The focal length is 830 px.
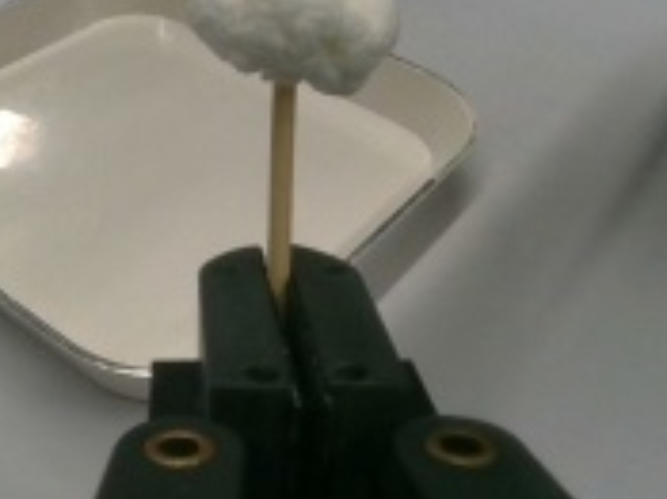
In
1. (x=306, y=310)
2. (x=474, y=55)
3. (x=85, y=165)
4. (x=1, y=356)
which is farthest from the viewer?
(x=474, y=55)

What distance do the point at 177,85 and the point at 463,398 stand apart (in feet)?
0.455

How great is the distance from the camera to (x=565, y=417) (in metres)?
0.198

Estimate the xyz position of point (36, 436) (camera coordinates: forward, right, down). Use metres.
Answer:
(0.166, -0.063, 0.040)

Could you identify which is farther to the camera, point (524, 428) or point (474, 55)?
point (474, 55)

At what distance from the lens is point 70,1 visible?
278 mm

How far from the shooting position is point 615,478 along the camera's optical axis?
0.187m

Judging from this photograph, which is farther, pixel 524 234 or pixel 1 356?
pixel 524 234

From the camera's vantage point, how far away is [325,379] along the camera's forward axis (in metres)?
0.080

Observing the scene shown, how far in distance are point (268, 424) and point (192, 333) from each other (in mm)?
117

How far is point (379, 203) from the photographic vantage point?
24.0 cm

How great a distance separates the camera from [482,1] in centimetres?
35.0

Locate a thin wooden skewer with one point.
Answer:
(283, 169)

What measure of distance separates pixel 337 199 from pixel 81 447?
105 mm

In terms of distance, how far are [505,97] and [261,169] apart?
100mm

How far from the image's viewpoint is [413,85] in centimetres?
26.5

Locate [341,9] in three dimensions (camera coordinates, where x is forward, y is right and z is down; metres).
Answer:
(0.102, 0.000, -0.029)

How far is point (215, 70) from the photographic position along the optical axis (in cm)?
27.7
